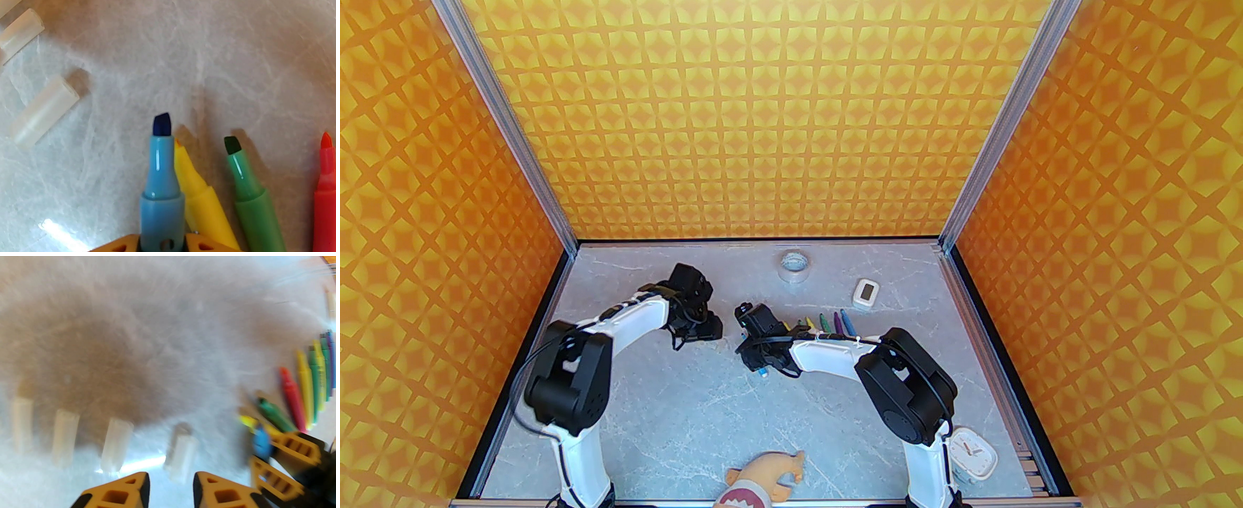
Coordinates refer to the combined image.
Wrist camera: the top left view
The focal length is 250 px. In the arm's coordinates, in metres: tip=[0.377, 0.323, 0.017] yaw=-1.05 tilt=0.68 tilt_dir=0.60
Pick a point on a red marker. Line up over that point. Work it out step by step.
Red marker: at (327, 198)
Spot straight below the gripper: (160, 236)
Error right in the picture ~ 0.074 m
Error up in the picture ~ 0.009 m
Picture right, in the arm's axes = (cos(yaw), sin(yaw)) = (cos(-1.05), sin(-1.05)) = (0.498, -0.867)
Picture up, in the arm's axes = (-sin(yaw), cos(yaw)) = (0.867, 0.498)
Move = error right * picture right + error up * picture up = 0.074 * (0.498, -0.867) + 0.009 * (0.867, 0.498) = (0.045, -0.060) m
Target = tip + move = (0.377, 0.323) + (0.045, -0.060) = (0.422, 0.263) m
Length of the move = sqrt(0.045**2 + (-0.060)**2) = 0.075 m
Lined up already (within 0.02 m)? 0.075 >= 0.02, so no
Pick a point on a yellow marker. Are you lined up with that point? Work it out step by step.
Yellow marker: at (201, 194)
Spot straight below the gripper: (160, 236)
Error right in the picture ~ 0.017 m
Error up in the picture ~ 0.017 m
Picture right, in the arm's axes = (cos(yaw), sin(yaw)) = (cos(-1.05), sin(-1.05)) = (0.498, -0.867)
Picture up, in the arm's axes = (-sin(yaw), cos(yaw)) = (0.867, 0.498)
Move = error right * picture right + error up * picture up = 0.017 * (0.498, -0.867) + 0.017 * (0.867, 0.498) = (0.023, -0.006) m
Target = tip + move = (0.377, 0.323) + (0.023, -0.006) = (0.400, 0.317) m
Length of the move = sqrt(0.023**2 + (-0.006)**2) = 0.024 m
Lined up (within 0.02 m)? 0.024 >= 0.02, so no
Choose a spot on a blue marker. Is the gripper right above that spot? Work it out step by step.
Blue marker: at (160, 182)
Spot straight below the gripper: (160, 236)
Error right in the picture ~ 0.001 m
Error up in the picture ~ 0.024 m
Picture right, in the arm's axes = (cos(yaw), sin(yaw)) = (cos(-1.05), sin(-1.05)) = (0.498, -0.867)
Picture up, in the arm's axes = (-sin(yaw), cos(yaw)) = (0.867, 0.498)
Move = error right * picture right + error up * picture up = 0.001 * (0.498, -0.867) + 0.024 * (0.867, 0.498) = (0.021, 0.011) m
Target = tip + move = (0.377, 0.323) + (0.021, 0.011) = (0.398, 0.334) m
Length of the move = sqrt(0.021**2 + 0.011**2) = 0.024 m
Lined up (within 0.02 m)? 0.024 >= 0.02, so no
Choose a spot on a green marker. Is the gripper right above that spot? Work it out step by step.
Green marker: at (250, 191)
Spot straight below the gripper: (160, 236)
Error right in the picture ~ 0.036 m
Error up in the picture ~ 0.018 m
Picture right, in the arm's axes = (cos(yaw), sin(yaw)) = (cos(-1.05), sin(-1.05)) = (0.498, -0.867)
Picture up, in the arm's axes = (-sin(yaw), cos(yaw)) = (0.867, 0.498)
Move = error right * picture right + error up * picture up = 0.036 * (0.498, -0.867) + 0.018 * (0.867, 0.498) = (0.034, -0.022) m
Target = tip + move = (0.377, 0.323) + (0.034, -0.022) = (0.411, 0.301) m
Length of the move = sqrt(0.034**2 + (-0.022)**2) = 0.040 m
Lined up (within 0.02 m)? 0.040 >= 0.02, so no
